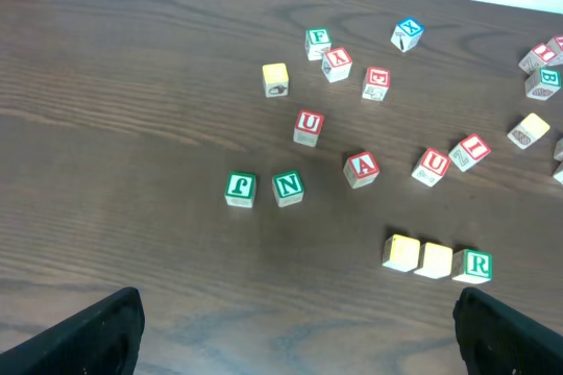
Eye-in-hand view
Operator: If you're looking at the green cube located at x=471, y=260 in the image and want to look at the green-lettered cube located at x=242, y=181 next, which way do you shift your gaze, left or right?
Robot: Left
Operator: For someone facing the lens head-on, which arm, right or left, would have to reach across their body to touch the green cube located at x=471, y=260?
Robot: Right
